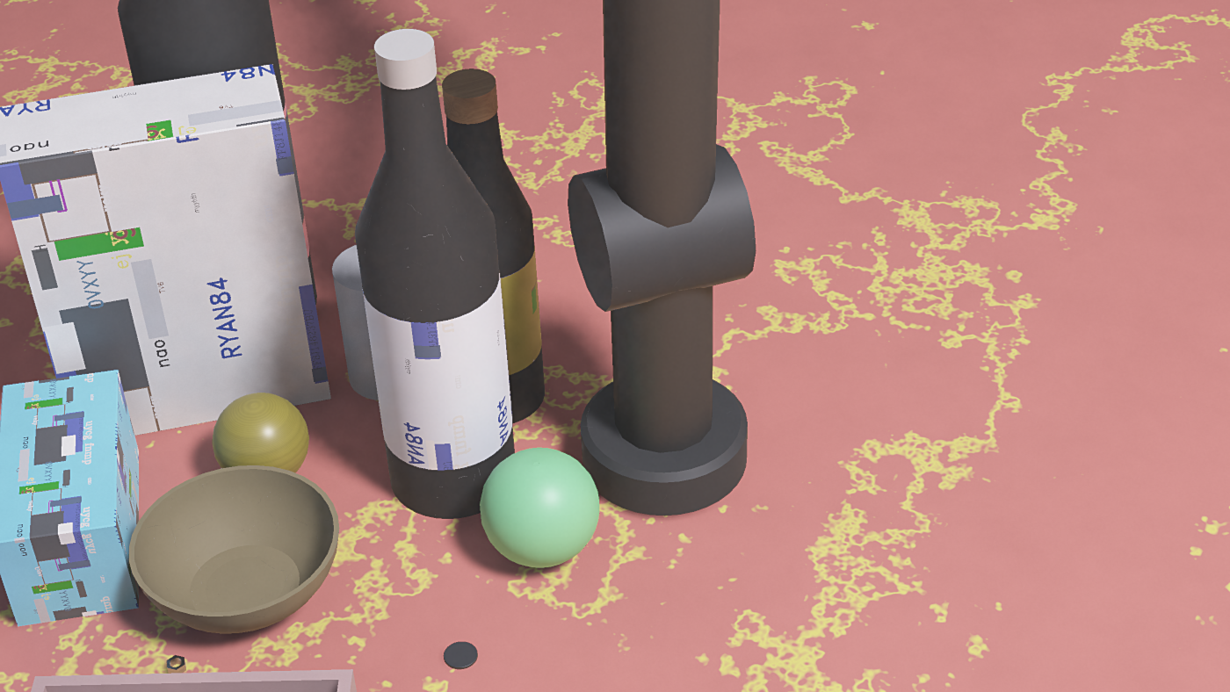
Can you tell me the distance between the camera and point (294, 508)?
114.0 centimetres

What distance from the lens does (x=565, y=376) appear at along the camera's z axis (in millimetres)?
1257

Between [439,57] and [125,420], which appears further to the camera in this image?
[439,57]

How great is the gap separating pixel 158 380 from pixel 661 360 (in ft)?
1.047

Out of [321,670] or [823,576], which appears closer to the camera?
[321,670]

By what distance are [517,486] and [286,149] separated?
0.764 ft

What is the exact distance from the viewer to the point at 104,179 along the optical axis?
1105mm

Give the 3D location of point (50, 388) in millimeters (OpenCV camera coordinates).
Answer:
(-331, 25, 1159)

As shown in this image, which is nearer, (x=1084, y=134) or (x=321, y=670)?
(x=321, y=670)

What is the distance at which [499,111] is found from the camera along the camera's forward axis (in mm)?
1489

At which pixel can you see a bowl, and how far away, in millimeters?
[235,548], 1144 millimeters

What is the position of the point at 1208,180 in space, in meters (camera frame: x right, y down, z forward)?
(0.419, -0.117, 1.396)

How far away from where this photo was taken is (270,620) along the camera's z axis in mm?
1070

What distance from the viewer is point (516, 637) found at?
109.1 centimetres

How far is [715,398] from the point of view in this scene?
118.5cm

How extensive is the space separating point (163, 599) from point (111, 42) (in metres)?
0.637

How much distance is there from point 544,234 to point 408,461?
0.922 feet

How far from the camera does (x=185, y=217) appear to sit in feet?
3.720

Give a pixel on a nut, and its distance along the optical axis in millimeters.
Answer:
(175, 661), 1083 millimeters
